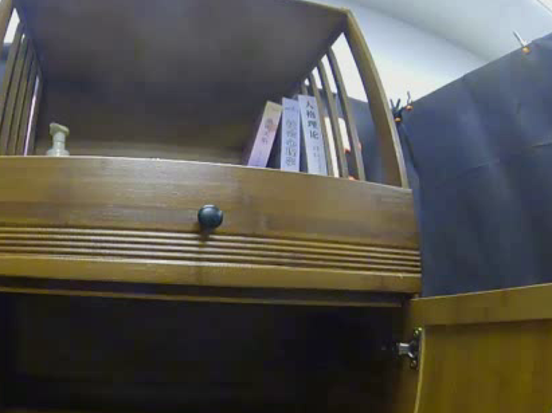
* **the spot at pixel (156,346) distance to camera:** 669mm
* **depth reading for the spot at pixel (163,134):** 928mm
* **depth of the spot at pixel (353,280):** 471mm
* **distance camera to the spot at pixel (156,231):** 409mm
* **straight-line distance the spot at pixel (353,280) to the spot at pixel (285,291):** 83mm
